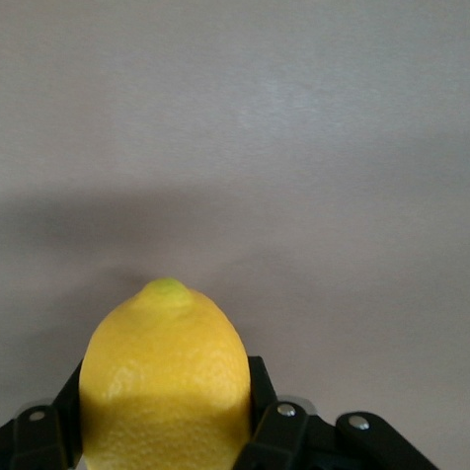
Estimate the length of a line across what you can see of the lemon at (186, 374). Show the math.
True size ≈ 5.6 cm
Opposite edges: (81, 374), (249, 374)
Size in the image = 249 - 81 = 168 px
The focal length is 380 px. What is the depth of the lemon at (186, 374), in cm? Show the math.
Distance = focal length × true size / size in the image = 380 × 5.6 / 168 = 12.7 cm
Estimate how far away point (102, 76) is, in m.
0.18
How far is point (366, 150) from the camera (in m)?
0.19
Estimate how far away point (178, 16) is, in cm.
17.5
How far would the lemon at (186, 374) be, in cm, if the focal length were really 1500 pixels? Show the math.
Distance = focal length × true size / size in the image = 1500 × 5.6 / 168 = 50.0 cm
